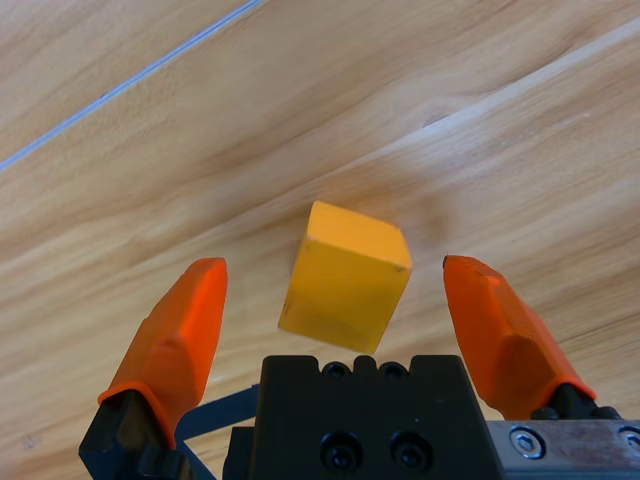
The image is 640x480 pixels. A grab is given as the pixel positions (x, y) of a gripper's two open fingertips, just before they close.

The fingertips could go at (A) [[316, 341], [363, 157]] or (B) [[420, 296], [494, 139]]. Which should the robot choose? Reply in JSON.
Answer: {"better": "A", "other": "slips"}

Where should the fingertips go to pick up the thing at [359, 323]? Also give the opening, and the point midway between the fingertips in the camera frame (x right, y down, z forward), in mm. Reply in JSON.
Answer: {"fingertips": [[273, 241], [412, 282]], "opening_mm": 61, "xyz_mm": [10, 6, 165]}

